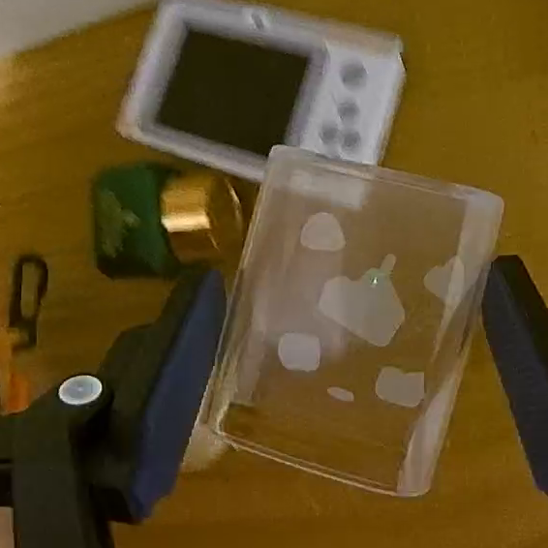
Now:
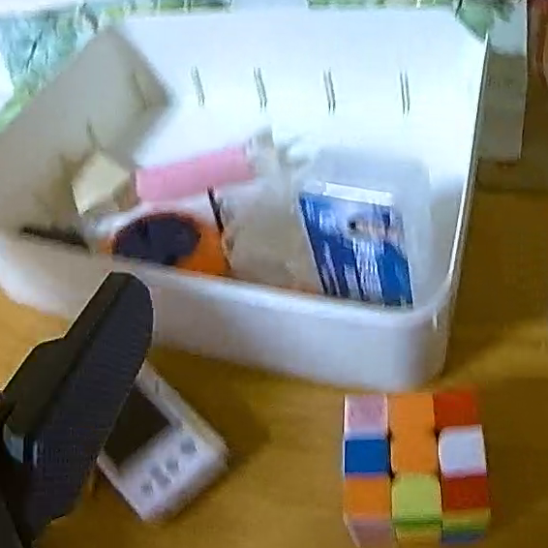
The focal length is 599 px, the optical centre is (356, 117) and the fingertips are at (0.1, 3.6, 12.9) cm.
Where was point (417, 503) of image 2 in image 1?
out of view
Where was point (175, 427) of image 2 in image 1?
[320, 58]
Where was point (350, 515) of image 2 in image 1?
out of view
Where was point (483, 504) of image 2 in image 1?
out of view
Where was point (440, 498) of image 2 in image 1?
out of view
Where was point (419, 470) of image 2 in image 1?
out of view
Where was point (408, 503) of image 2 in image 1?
out of view
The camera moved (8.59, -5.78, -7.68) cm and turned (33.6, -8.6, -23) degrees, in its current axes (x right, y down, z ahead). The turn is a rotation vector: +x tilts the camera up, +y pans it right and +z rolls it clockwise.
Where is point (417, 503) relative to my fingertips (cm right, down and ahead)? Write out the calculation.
Same point in image 1: out of view, so can't triangulate
Estimated depth ≈ 18.1 cm
Right of the camera ≈ 2.2 cm
Down from the camera ≈ 13.8 cm
From the fingertips = (right, down, depth) − fingertips = (2.2, 13.8, 18.1) − (0.1, 3.6, 12.9) = (2.1, 10.2, 5.2) cm
Between the fingers? no
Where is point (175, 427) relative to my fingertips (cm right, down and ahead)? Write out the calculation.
Same point in image 1: (320, 58)
Lens distortion: too large to triangulate
Estimated depth ≈ 24.6 cm
Right of the camera ≈ -8.5 cm
Down from the camera ≈ 14.6 cm
From the fingertips = (right, down, depth) − fingertips = (-8.5, 14.6, 24.6) − (0.1, 3.6, 12.9) = (-8.6, 11.0, 11.7) cm
Between the fingers? no
